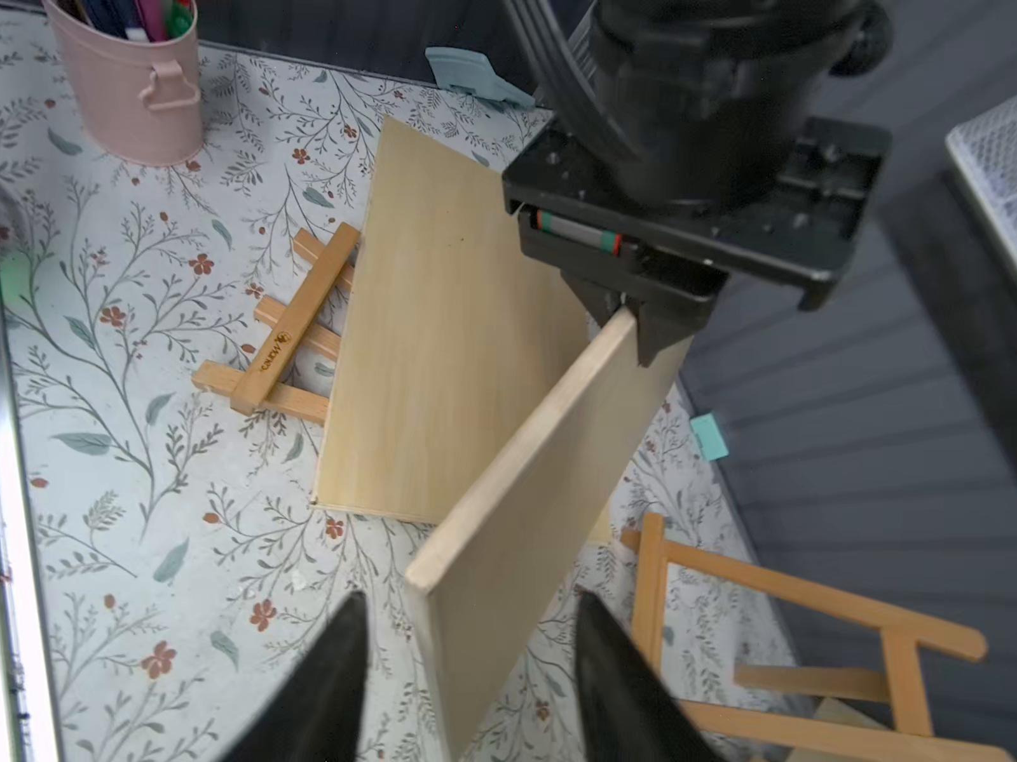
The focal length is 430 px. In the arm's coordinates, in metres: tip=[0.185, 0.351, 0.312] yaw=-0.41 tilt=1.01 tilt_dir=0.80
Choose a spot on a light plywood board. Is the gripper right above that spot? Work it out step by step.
Light plywood board: pixel (447, 331)
Spot straight below the gripper: (292, 602)
Gap right in the image ≈ 0.099 m
Gap up in the image ≈ 0.233 m
Image right, in the arm's axes = (cos(yaw), sin(yaw)) = (cos(-0.41), sin(-0.41)) = (0.917, -0.399)
Image up, in the arm's axes = (-sin(yaw), cos(yaw)) = (0.399, 0.917)
Move = gap right * image right + gap up * image up = 0.099 * (0.917, -0.399) + 0.233 * (0.399, 0.917) = (0.184, 0.174) m
Target = tip + move = (0.185, 0.351) + (0.184, 0.174) = (0.369, 0.525) m
Distance to move = sqrt(0.184^2 + 0.174^2) = 0.253 m
Lined up (within 0.02 m)? 0.253 >= 0.02, so no
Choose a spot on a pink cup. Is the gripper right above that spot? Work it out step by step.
Pink cup: pixel (129, 99)
Spot straight below the gripper: (292, 602)
Gap right in the image ≈ -0.188 m
Gap up in the image ≈ 0.323 m
Image right, in the arm's axes = (cos(yaw), sin(yaw)) = (cos(-0.41), sin(-0.41)) = (0.917, -0.399)
Image up, in the arm's axes = (-sin(yaw), cos(yaw)) = (0.399, 0.917)
Move = gap right * image right + gap up * image up = -0.188 * (0.917, -0.399) + 0.323 * (0.399, 0.917) = (-0.044, 0.371) m
Target = tip + move = (0.185, 0.351) + (-0.044, 0.371) = (0.141, 0.722) m
Distance to move = sqrt((-0.044)^2 + 0.371^2) = 0.374 m
Lined up (within 0.02 m)? 0.374 >= 0.02, so no
